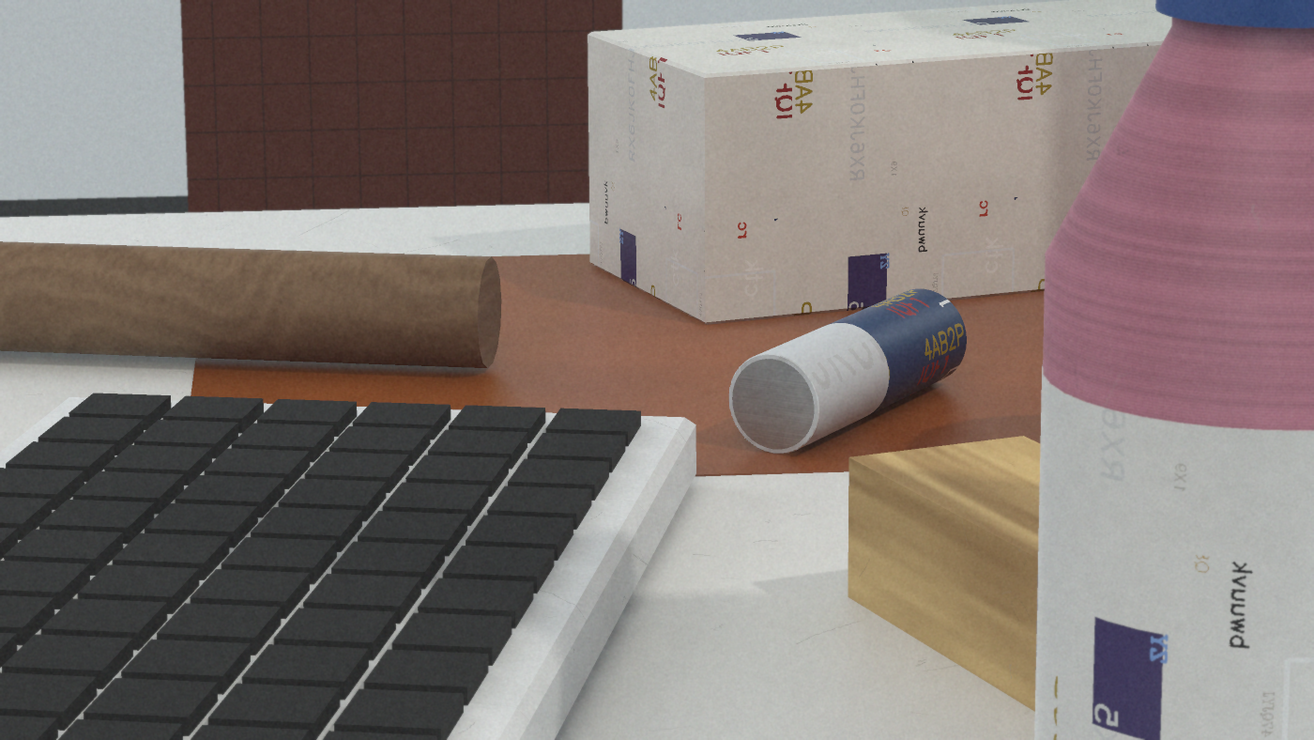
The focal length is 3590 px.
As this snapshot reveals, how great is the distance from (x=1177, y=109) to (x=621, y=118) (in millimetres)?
464

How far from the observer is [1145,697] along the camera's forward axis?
43.0 centimetres

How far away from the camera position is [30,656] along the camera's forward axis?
556 mm

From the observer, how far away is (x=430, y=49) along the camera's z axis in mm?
2347

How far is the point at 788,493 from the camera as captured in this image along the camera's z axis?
0.706 meters

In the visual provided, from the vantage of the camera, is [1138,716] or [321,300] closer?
[1138,716]

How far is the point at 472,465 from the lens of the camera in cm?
66.4

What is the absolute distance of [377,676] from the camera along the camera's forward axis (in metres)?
0.546

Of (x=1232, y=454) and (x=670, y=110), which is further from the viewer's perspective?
(x=670, y=110)

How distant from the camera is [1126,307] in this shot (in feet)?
1.384

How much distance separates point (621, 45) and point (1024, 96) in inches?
3.90

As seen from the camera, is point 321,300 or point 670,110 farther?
point 670,110

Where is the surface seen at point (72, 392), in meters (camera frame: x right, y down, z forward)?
(-0.128, 0.005, 0.789)

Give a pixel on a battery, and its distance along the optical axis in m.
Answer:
(846, 370), 0.737 m

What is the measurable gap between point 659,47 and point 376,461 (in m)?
0.233

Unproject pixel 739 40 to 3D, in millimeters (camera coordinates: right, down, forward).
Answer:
(20, -81, 882)

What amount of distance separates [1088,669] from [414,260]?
15.06 inches

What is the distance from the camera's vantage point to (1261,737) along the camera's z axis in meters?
0.425
